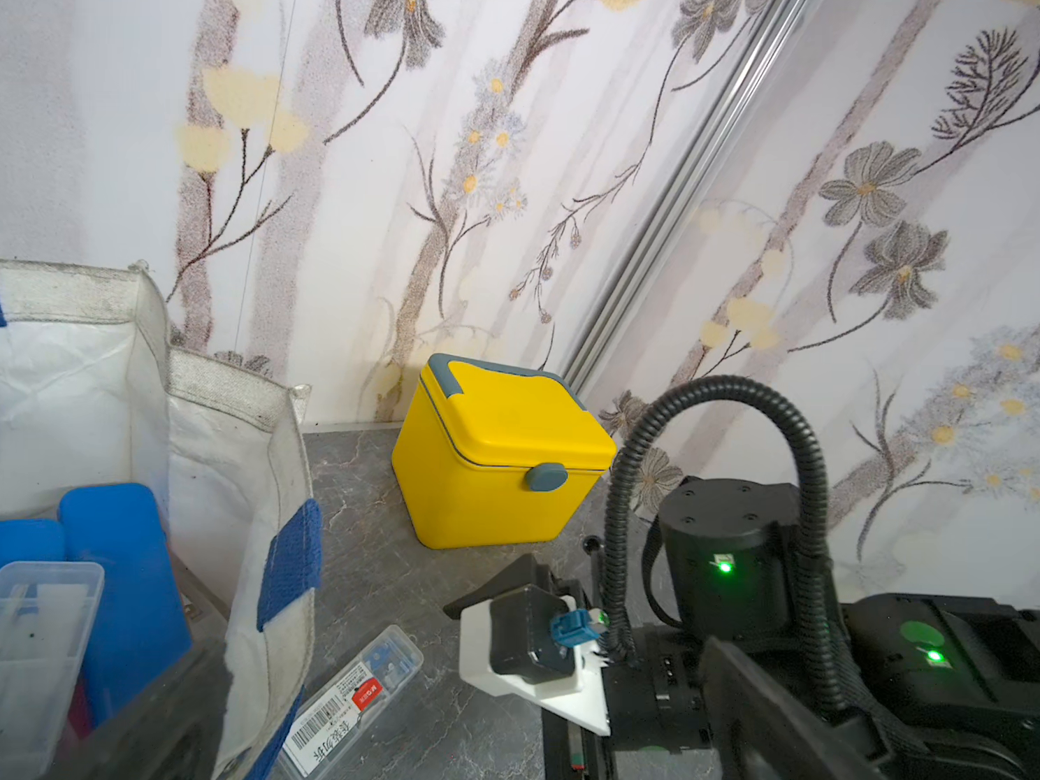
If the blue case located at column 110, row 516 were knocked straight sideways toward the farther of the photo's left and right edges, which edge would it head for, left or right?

Right

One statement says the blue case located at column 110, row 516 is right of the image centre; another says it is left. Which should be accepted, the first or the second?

The second

